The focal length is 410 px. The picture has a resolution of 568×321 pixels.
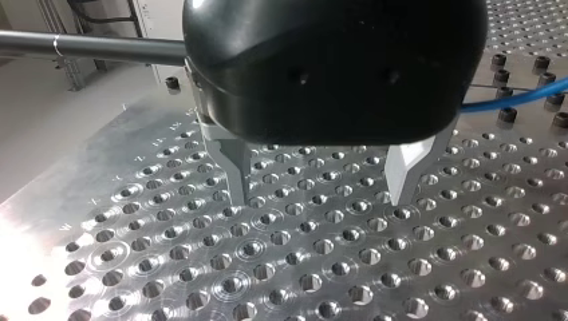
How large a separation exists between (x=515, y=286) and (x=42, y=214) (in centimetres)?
21.8

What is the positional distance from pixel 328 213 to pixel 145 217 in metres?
0.09

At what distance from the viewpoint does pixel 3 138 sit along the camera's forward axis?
169.3 centimetres

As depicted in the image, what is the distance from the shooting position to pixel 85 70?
6.991 ft

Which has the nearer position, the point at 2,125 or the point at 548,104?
the point at 548,104

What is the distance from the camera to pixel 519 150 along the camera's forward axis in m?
0.23

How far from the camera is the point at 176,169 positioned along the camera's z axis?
0.759ft

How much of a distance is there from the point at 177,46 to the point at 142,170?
0.29 m

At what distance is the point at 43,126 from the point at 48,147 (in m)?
0.20

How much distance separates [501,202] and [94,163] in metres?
0.22

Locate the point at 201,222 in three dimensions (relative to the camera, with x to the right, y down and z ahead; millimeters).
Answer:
(-42, 24, 195)

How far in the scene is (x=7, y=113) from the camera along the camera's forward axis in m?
1.88

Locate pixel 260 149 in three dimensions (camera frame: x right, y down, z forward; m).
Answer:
(-0.017, -0.014, 0.242)

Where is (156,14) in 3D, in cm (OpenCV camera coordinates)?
(-55.7, -67.0, 171.9)

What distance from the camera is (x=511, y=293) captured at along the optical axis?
0.15 metres

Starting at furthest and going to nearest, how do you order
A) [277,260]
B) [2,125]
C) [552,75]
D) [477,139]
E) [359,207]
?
[2,125], [552,75], [477,139], [359,207], [277,260]

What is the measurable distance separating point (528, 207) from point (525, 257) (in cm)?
3.3

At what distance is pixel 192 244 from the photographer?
0.603ft

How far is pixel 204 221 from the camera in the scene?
195 millimetres

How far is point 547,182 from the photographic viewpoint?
0.663 feet

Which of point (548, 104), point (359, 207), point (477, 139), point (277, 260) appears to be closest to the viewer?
point (277, 260)

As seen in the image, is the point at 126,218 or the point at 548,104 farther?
the point at 548,104
